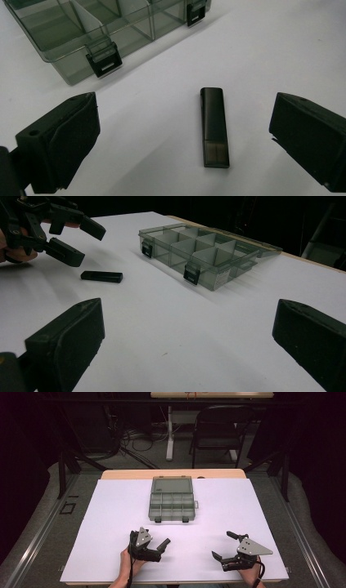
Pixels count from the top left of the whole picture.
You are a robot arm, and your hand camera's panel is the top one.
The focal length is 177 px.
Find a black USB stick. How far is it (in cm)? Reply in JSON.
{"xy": [214, 126], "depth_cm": 12.4}
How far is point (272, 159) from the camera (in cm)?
11.8
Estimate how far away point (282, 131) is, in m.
0.08
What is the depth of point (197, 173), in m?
0.11
